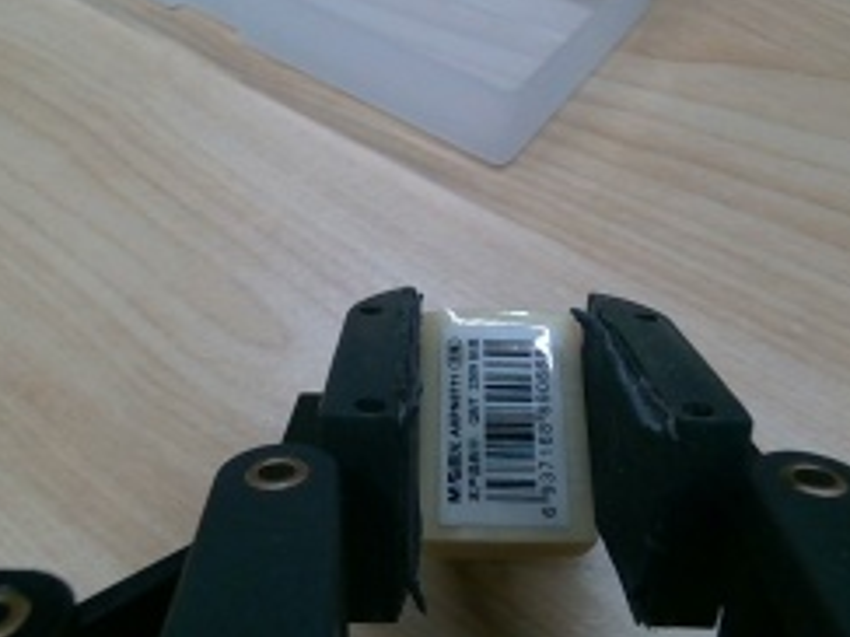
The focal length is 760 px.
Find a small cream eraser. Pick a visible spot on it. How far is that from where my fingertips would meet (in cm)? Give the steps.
Where the fingertips would meet: pixel (499, 376), depth ≈ 11.2 cm
Small cream eraser: pixel (505, 446), depth ≈ 9.2 cm
Ahead = object depth - fingertip depth = 9.2 - 11.2 = -2.0 cm
Right of the fingertips ≈ -0.1 cm
Down from the fingertips ≈ 0.7 cm
Distance = √(ahead² + right² + down²) = √((-2.0)² + (-0.1)² + 0.7²) = 2.1 cm
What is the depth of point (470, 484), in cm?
9.0
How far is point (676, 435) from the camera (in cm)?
7.3
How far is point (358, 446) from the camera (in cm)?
7.5
